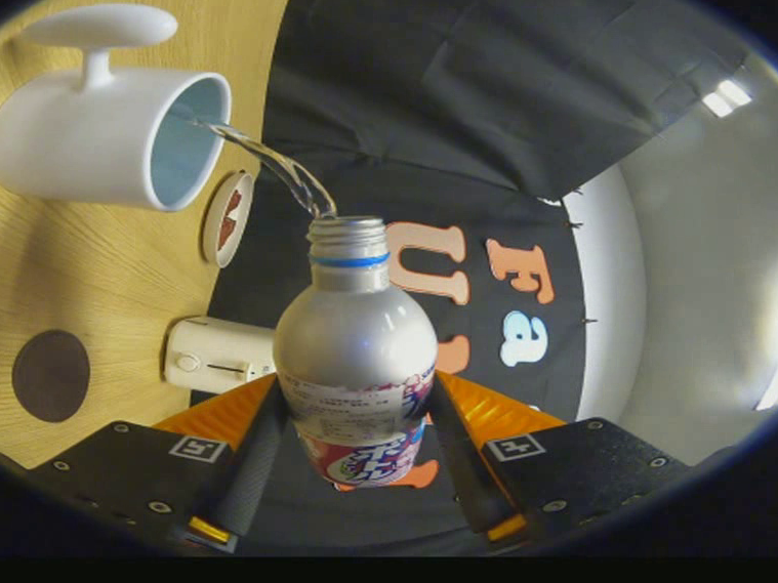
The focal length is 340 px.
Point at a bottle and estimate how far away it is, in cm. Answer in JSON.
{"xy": [356, 334], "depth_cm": 10.3}
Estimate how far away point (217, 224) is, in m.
0.478
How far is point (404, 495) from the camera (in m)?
0.651
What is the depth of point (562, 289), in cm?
95.9
